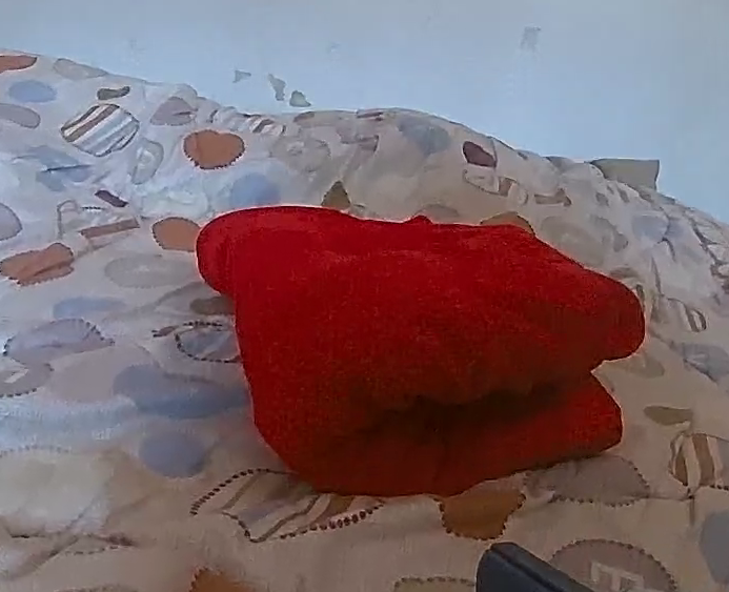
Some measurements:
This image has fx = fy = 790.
The camera sees the spot at pixel (537, 211) at a depth of 78.3 centimeters.
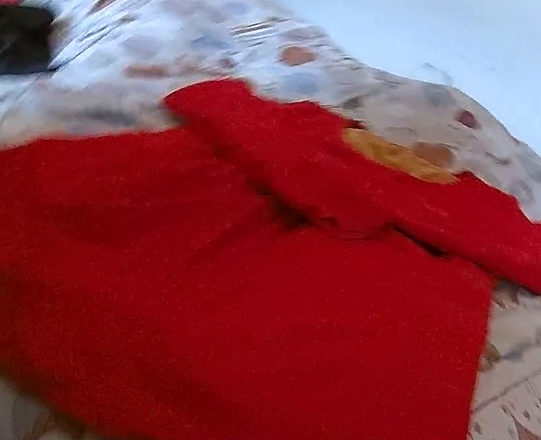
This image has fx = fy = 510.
The camera sees the spot at pixel (155, 179) at a depth of 37.0 centimeters.
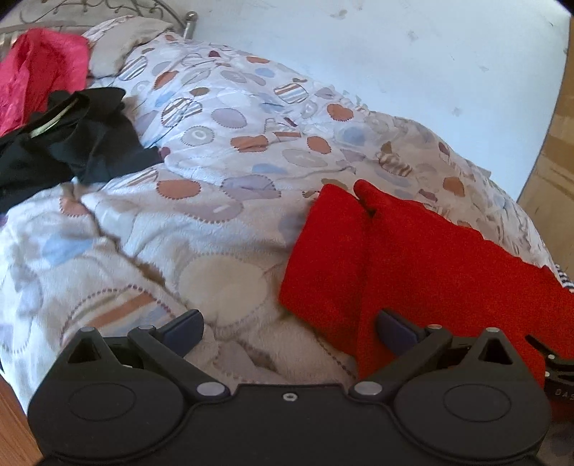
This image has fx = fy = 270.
The camera sees the spot at pixel (277, 191) at a depth of 27.9 centimeters.
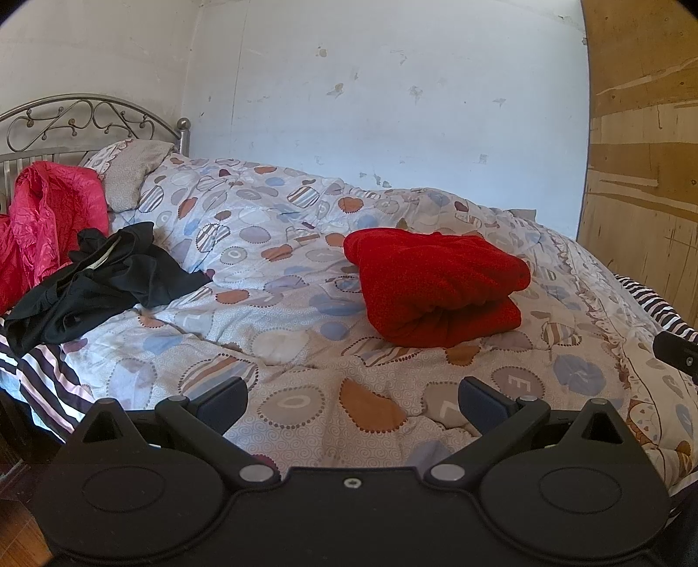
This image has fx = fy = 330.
The camera sees the spot at pixel (486, 316) at a depth of 35.3 centimeters.
